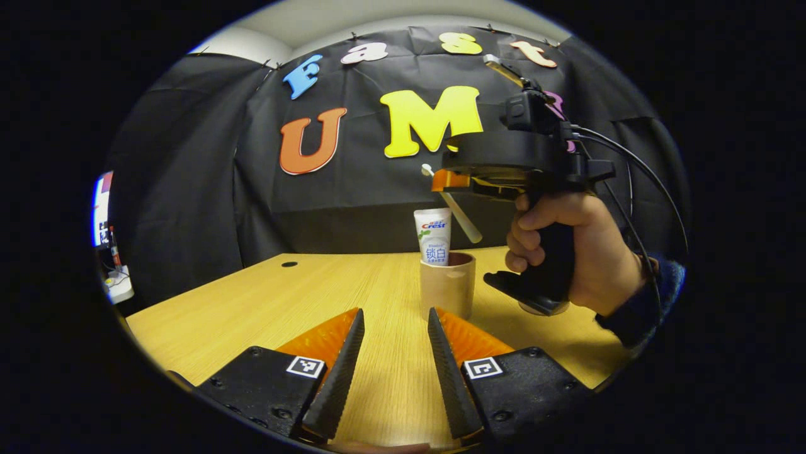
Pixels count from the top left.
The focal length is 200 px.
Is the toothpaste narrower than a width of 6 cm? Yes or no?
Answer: yes
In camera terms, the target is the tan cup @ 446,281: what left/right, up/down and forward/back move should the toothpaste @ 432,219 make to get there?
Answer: right 1.7 cm, then down 8.1 cm, then back 0.4 cm
